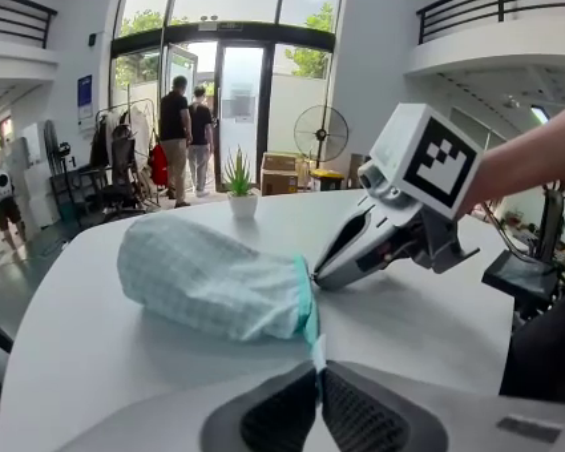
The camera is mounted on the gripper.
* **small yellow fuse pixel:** not in frame
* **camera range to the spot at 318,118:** 2817 millimeters
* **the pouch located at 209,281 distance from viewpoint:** 168 millimeters
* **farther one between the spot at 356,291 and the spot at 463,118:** the spot at 463,118
